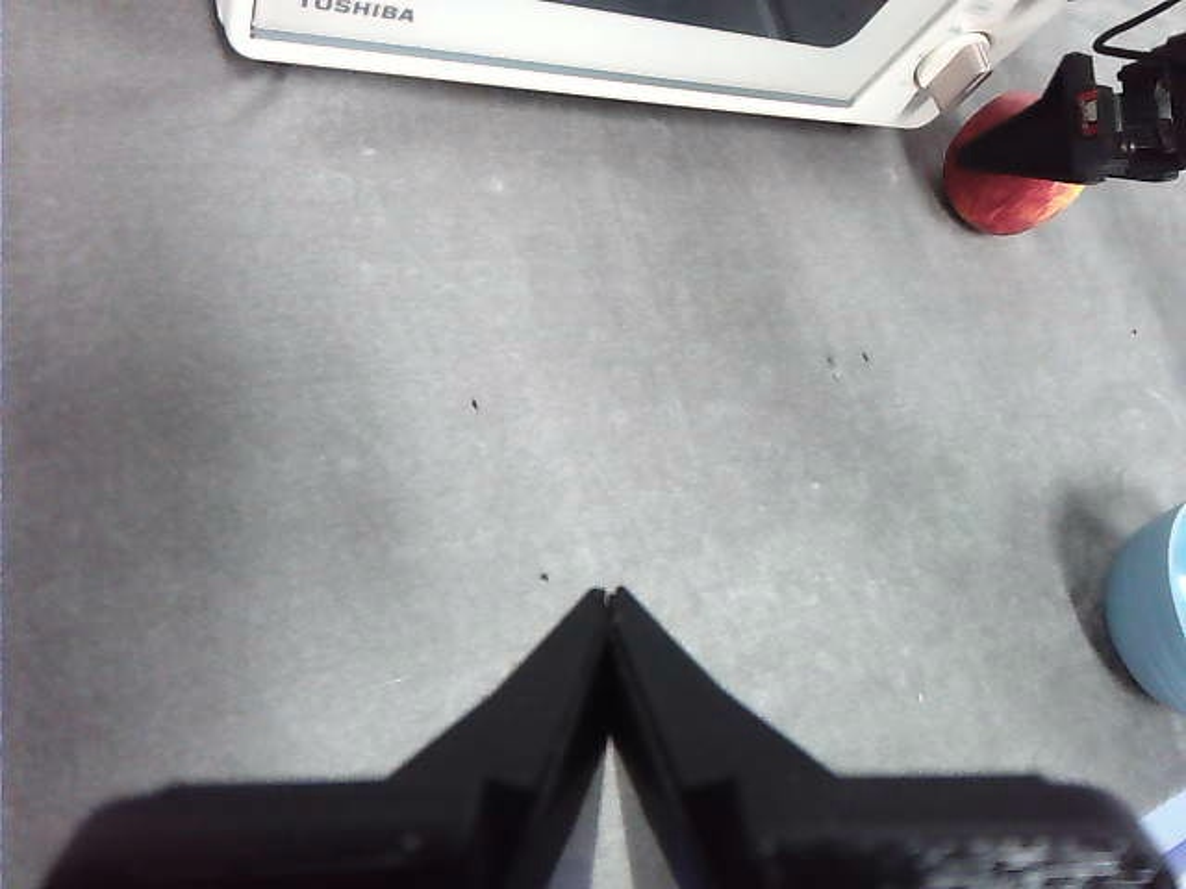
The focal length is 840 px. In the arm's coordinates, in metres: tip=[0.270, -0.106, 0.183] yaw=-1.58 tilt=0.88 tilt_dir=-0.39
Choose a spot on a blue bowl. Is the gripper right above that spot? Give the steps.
Blue bowl: pixel (1146, 578)
Spot straight below the gripper: (391, 733)
Offset right in the picture ≈ 0.347 m
Offset up in the picture ≈ 0.082 m
Picture right, in the arm's axes = (cos(yaw), sin(yaw)) = (cos(-1.58), sin(-1.58)) = (-0.009, -1.000)
Picture up, in the arm's axes = (-sin(yaw), cos(yaw)) = (1.000, -0.009)
Move = offset right * picture right + offset up * picture up = 0.347 * (-0.009, -1.000) + 0.082 * (1.000, -0.009) = (0.079, -0.348) m
New position = tip + move = (0.270, -0.106) + (0.079, -0.348) = (0.349, -0.454) m
Length of the move = sqrt(0.079^2 + (-0.348)^2) = 0.357 m
Lined up (within 0.02 m)? 0.357 >= 0.02, so no
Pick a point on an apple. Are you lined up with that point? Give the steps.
Apple: pixel (994, 202)
Spot straight below the gripper: (391, 733)
Offset right in the picture ≈ 0.303 m
Offset up in the picture ≈ 0.297 m
Picture right, in the arm's axes = (cos(yaw), sin(yaw)) = (cos(-1.58), sin(-1.58)) = (-0.009, -1.000)
Picture up, in the arm's axes = (-sin(yaw), cos(yaw)) = (1.000, -0.009)
Move = offset right * picture right + offset up * picture up = 0.303 * (-0.009, -1.000) + 0.297 * (1.000, -0.009) = (0.294, -0.306) m
New position = tip + move = (0.270, -0.106) + (0.294, -0.306) = (0.564, -0.412) m
Length of the move = sqrt(0.294^2 + (-0.306)^2) = 0.424 m
Lined up (within 0.02 m)? 0.424 >= 0.02, so no
